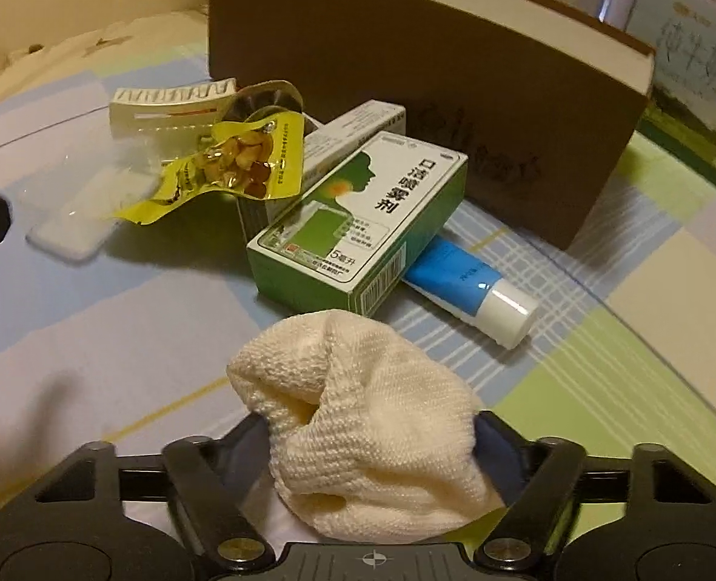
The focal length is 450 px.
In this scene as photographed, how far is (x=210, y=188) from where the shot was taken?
20.1 cm

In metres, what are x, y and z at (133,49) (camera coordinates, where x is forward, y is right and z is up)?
(1.129, -0.690, 0.743)

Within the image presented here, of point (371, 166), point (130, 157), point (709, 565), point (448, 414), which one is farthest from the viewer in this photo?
point (130, 157)

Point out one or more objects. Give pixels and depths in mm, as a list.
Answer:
- bunched cream cloth [369,437]: 110 mm

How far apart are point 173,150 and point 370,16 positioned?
0.154 m

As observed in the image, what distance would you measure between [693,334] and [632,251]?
77 millimetres

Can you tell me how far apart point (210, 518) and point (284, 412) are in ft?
0.192

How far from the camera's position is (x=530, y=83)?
0.722ft

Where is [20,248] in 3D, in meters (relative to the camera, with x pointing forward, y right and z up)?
(0.209, -0.195, 0.027)

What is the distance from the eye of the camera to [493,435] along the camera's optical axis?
0.110 m

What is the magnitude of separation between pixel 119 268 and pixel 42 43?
1659mm

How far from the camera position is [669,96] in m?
0.401

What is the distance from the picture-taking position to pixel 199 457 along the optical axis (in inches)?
3.40

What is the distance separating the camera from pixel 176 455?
8.7cm

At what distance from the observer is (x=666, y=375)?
0.216 metres

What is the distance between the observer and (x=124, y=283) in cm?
20.5

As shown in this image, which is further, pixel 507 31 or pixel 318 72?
pixel 318 72

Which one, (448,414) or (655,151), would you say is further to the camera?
(655,151)
